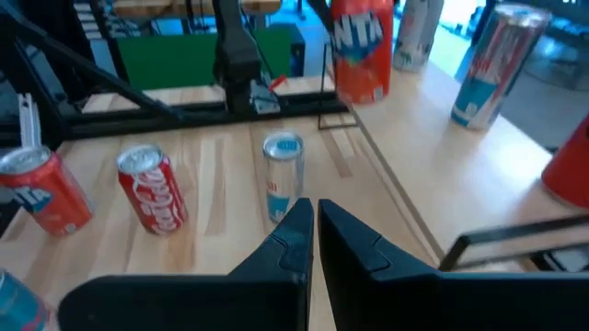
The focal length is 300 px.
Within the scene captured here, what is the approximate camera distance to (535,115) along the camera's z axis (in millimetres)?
2224

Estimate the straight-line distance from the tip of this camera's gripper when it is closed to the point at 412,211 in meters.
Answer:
0.209

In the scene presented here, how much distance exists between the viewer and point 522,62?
1.033ft

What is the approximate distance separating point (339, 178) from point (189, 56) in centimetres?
130.3

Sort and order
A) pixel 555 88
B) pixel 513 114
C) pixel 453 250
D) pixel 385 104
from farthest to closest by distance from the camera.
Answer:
pixel 555 88 → pixel 513 114 → pixel 385 104 → pixel 453 250

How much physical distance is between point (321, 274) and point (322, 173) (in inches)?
7.51

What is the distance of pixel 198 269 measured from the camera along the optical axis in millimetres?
391

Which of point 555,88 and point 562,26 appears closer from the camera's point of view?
point 555,88

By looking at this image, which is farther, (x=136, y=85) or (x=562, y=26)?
(x=562, y=26)

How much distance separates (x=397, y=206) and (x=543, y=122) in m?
2.390

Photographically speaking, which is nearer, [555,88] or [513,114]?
[513,114]

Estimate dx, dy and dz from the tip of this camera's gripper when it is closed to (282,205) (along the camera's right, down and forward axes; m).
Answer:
(-0.025, 0.040, 0.304)

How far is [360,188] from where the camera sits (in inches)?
19.82

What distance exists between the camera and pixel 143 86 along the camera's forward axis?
158.3cm

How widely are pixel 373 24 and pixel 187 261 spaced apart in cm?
36.3

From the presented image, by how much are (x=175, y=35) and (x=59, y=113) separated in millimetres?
1076

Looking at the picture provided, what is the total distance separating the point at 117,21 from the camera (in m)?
1.530

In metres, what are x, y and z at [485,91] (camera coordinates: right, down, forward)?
(0.218, -0.081, 0.338)

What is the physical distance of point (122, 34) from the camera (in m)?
1.547

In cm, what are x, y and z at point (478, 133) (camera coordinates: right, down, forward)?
(23.1, -3.6, 37.2)

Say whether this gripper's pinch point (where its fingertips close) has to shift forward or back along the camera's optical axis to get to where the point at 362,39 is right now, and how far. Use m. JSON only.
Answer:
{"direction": "forward", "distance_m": 0.187}

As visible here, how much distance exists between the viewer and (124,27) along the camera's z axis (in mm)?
1523

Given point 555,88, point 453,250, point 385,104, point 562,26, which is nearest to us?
point 453,250

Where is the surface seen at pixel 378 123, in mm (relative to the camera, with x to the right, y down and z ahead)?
(111, -51, 390)

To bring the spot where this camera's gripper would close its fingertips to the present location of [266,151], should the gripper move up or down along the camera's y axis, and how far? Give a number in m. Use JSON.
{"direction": "up", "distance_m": 0.033}

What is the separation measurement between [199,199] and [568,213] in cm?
45.8

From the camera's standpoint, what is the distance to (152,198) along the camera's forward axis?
37.6 centimetres
